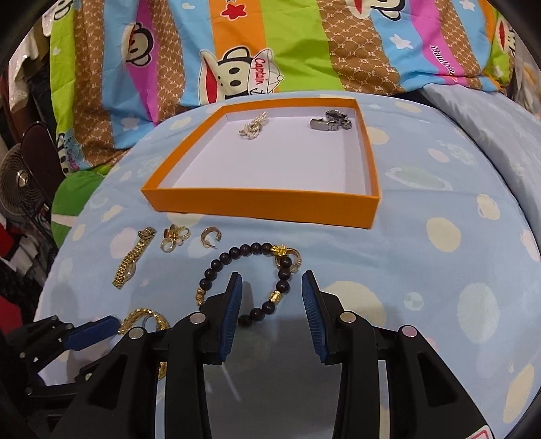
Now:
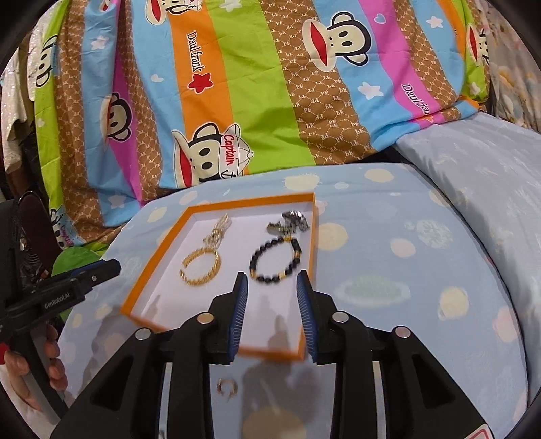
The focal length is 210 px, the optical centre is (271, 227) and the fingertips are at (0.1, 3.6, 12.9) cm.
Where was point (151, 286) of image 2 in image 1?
[181, 167]
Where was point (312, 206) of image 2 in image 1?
[354, 110]
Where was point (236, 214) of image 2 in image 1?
[274, 115]
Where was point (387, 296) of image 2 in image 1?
[433, 185]
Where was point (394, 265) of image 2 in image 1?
[434, 166]
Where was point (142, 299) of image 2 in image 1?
[172, 176]
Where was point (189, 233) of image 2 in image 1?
[221, 130]
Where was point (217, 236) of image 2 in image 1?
[255, 127]
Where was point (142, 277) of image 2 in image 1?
[171, 157]
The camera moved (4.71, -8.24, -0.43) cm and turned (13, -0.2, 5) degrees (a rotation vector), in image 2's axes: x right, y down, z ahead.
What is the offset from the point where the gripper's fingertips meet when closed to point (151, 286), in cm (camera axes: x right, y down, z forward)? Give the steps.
Same point in image 1: (181, 167)
Lens distortion: too large to triangulate
Depth ~ 23.7 cm
Right of the camera ~ -15.9 cm
Down from the camera ~ 7.8 cm
From the fingertips = (right, down, depth) - fingertips = (-15.9, 7.8, 23.7) - (0.1, 3.6, 12.9) = (-16.0, 4.2, 10.8) cm
Between the fingers? no
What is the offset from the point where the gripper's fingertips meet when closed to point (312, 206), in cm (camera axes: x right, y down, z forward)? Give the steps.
Same point in image 1: (354, 110)
Lens distortion: too large to triangulate
Depth ~ 27.9 cm
Right of the camera = (x - centre x) * depth / focal length = (312 - 271) * 27.9 / 210 = 5.4 cm
Down from the camera = (y - centre y) * depth / focal length = (206 - 227) * 27.9 / 210 = -2.8 cm
From the fingertips = (right, down, depth) - fingertips = (5.4, -2.8, 27.9) - (0.1, 3.6, 12.9) = (5.3, -6.4, 15.0) cm
Between the fingers? no
